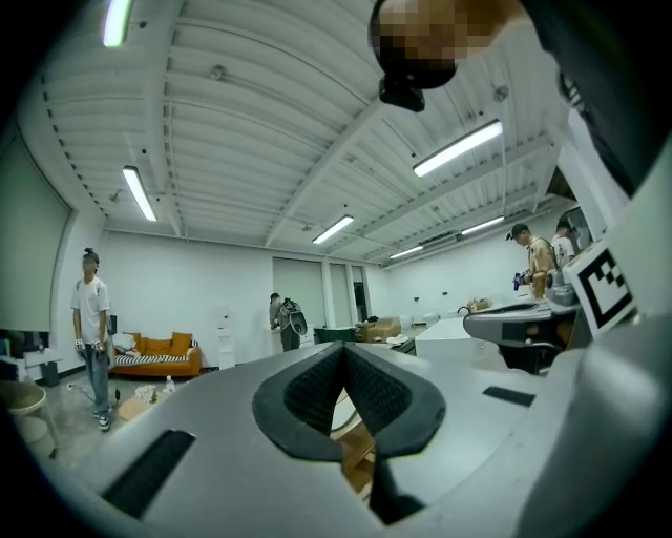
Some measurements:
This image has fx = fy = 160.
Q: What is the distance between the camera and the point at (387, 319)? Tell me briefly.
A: 3.97 m, roughly.
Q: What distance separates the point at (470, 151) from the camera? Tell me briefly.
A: Around 1.52 m.
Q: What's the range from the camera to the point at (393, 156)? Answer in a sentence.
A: I'd say 1.71 m.
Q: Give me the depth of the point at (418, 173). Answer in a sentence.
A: It's 1.64 m away.
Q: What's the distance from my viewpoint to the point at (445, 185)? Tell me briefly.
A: Approximately 2.17 m.
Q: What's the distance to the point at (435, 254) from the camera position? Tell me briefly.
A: 5.07 m or so.
